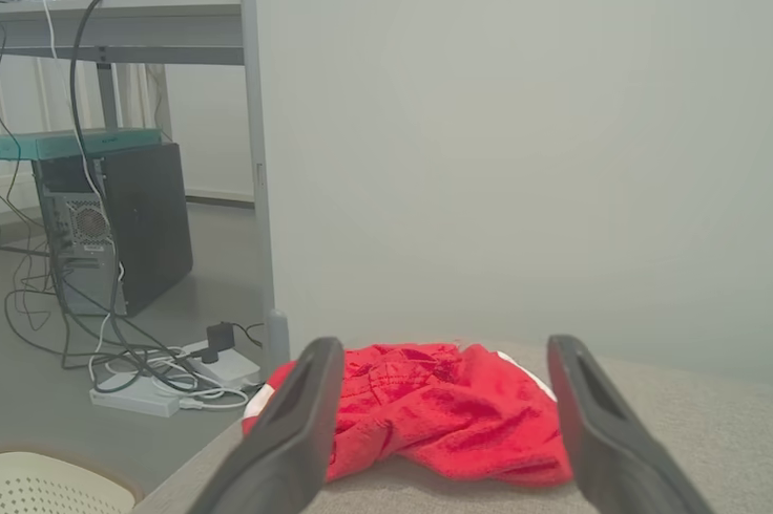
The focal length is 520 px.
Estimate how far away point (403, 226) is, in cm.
83.6
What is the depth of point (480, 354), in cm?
47.9
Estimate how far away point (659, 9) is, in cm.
64.8
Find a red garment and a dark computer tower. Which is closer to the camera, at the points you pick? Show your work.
Red garment: at (446, 408), depth ≈ 33.2 cm
Dark computer tower: at (139, 174), depth ≈ 152.9 cm
Depths: 33.2 < 152.9
Closer: red garment
